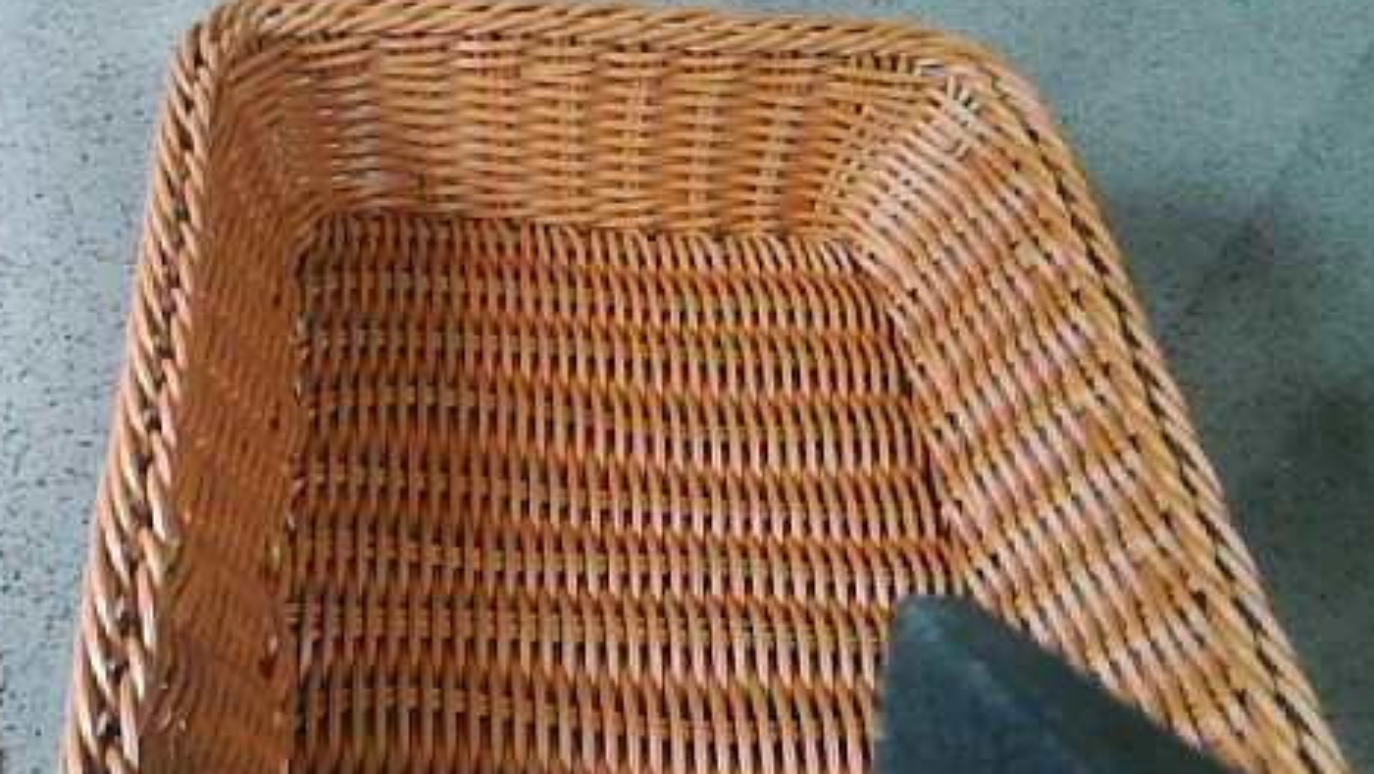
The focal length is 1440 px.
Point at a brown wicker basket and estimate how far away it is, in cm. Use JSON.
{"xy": [586, 348], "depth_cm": 40.3}
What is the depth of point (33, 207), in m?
0.434
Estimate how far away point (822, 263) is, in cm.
43.5
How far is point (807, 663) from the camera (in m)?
0.344
